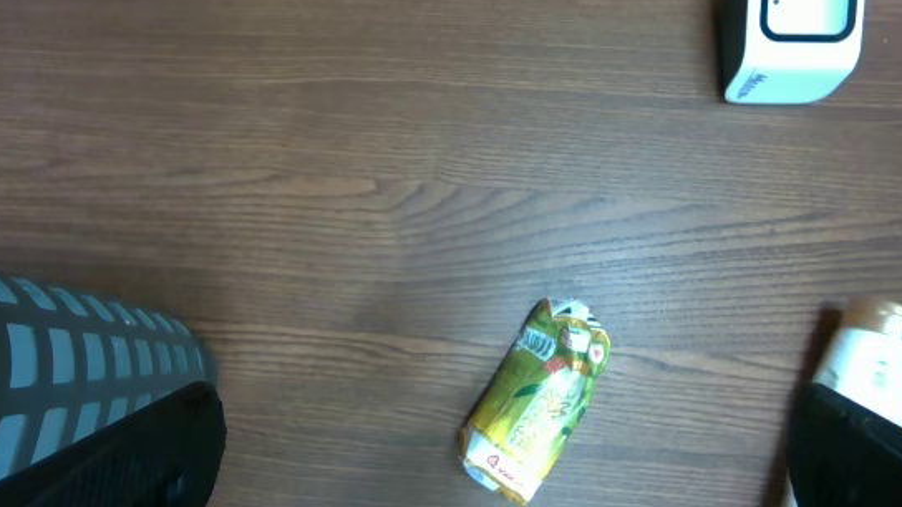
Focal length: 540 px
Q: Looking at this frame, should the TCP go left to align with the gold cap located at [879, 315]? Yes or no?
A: no
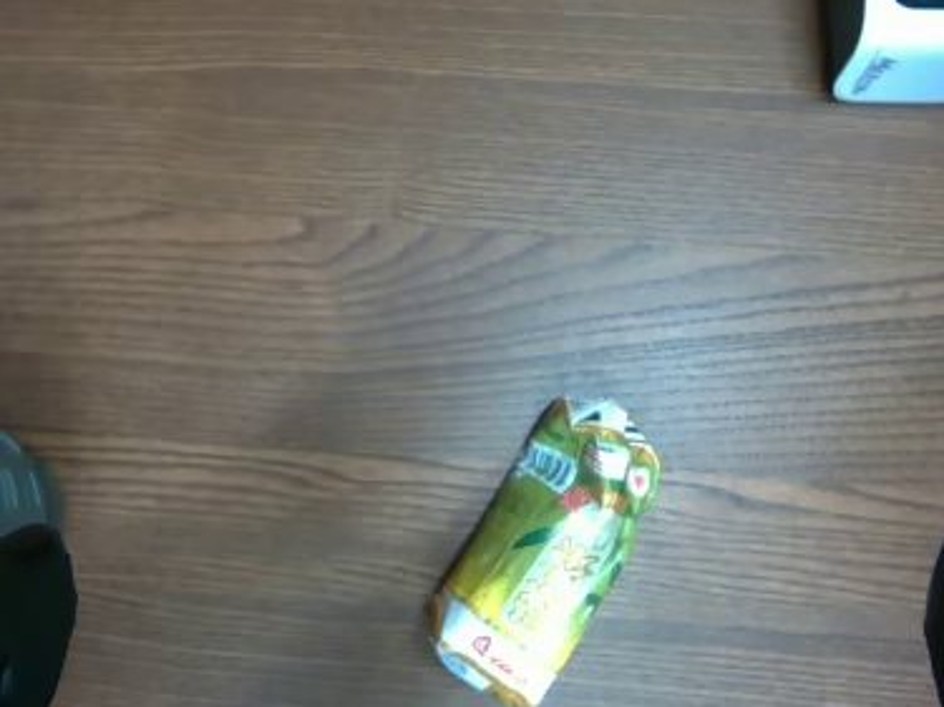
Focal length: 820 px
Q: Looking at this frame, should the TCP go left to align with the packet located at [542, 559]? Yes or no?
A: no
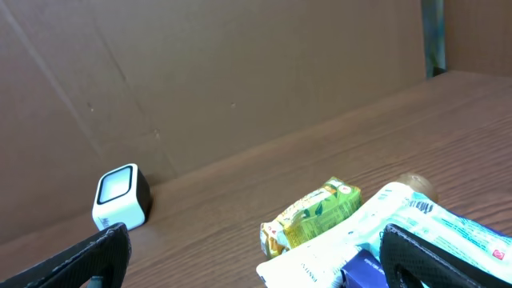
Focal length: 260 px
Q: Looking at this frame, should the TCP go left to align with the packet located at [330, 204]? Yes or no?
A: no
